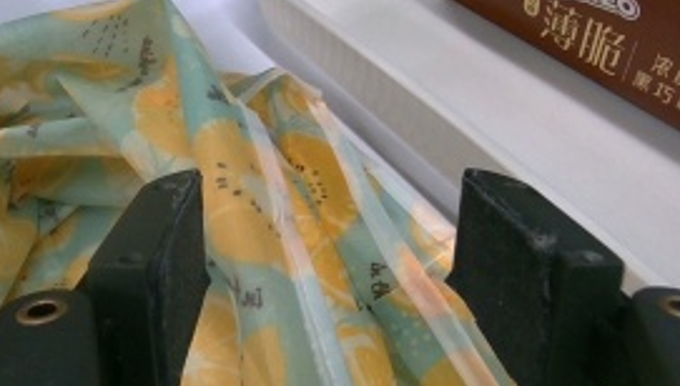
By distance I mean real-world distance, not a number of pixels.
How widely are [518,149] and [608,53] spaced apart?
0.050 m

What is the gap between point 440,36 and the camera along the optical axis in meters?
0.269

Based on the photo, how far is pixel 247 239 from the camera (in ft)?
0.374

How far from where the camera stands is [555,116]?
232mm

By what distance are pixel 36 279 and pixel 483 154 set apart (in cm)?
18.0

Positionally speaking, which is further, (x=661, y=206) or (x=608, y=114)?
(x=608, y=114)

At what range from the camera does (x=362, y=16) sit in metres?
0.286

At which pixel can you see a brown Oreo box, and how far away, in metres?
(648, 33), 0.203 metres

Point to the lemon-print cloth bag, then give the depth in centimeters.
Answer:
[21,244], 20.0 centimeters

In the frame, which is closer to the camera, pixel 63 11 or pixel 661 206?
pixel 63 11

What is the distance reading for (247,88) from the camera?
0.205 m

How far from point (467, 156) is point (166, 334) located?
0.142m

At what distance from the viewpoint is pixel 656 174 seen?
0.687 ft

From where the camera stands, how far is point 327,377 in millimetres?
104

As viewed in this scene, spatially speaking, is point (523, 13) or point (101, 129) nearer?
point (101, 129)

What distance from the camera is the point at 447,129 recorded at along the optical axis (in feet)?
0.632

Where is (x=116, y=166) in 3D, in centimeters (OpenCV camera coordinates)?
(-9.3, -1.1, 22.0)

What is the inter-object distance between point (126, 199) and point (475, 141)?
0.456 feet

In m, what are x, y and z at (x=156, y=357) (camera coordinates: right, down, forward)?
(-0.025, 0.022, 0.072)
